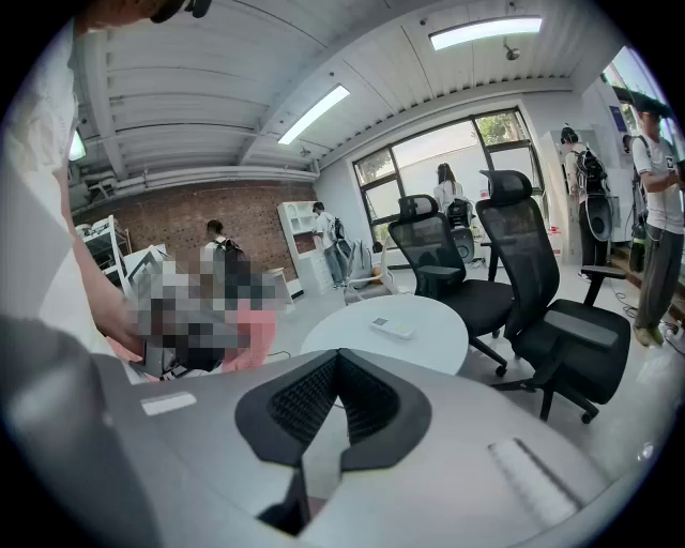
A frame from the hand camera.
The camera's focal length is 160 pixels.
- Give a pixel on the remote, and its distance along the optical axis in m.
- (x=391, y=328), 0.44 metres
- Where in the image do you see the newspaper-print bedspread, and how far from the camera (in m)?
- There isn't a newspaper-print bedspread in this view.
